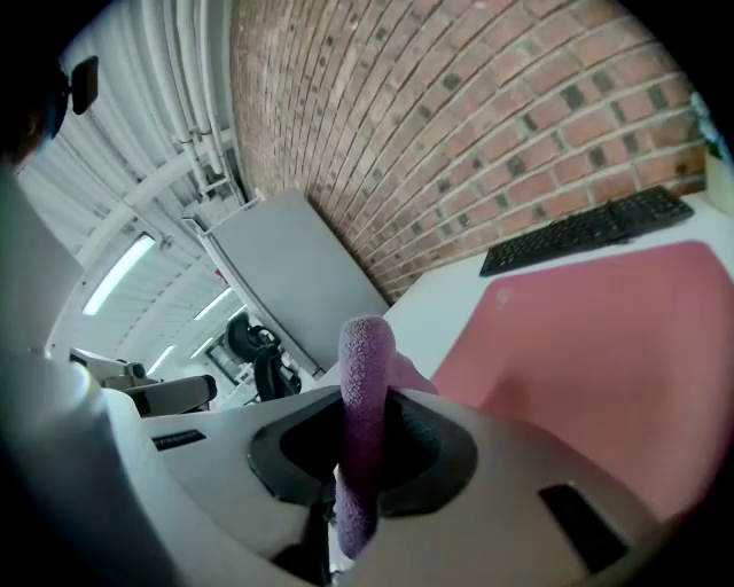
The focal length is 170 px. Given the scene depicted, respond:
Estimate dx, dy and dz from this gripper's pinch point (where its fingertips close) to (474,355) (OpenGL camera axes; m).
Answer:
(0.156, -0.025, -0.108)

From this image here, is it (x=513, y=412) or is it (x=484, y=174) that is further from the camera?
(x=484, y=174)

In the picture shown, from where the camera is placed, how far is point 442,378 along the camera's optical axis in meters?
0.22

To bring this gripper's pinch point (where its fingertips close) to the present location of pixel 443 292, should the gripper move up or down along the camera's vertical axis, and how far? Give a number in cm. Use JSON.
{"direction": "up", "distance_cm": 7.2}

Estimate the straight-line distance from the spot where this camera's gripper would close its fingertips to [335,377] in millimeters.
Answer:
391

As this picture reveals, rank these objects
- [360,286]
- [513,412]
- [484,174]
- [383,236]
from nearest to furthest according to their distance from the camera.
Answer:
[513,412], [484,174], [383,236], [360,286]

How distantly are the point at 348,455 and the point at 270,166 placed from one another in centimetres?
150.4

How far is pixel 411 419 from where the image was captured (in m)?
0.07

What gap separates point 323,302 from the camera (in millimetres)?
812

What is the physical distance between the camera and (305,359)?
2.397ft

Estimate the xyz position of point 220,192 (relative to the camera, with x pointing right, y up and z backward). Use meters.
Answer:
(-1.552, 1.145, -1.329)

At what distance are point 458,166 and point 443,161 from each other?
0.04 metres

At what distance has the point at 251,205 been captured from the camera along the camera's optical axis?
1178 mm

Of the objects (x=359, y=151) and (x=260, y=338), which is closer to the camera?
(x=359, y=151)

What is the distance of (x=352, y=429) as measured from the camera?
0.264 feet

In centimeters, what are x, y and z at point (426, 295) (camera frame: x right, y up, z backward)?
(17.5, 1.4, -50.3)

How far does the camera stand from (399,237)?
2.199 feet

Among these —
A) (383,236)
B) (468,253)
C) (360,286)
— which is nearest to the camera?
(468,253)

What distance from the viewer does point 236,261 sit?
0.65 meters

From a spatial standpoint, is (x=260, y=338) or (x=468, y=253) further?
(x=260, y=338)

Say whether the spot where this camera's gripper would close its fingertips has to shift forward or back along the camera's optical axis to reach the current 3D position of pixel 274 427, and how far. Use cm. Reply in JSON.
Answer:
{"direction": "back", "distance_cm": 5.4}

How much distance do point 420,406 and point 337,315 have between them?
2.557ft

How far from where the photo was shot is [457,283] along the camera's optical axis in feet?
1.39

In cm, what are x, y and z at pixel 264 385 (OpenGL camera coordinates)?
(-27.5, -22.9, -39.6)

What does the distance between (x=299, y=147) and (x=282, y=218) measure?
1.210ft

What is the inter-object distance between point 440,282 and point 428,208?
24.0cm

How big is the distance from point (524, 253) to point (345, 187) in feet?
2.27
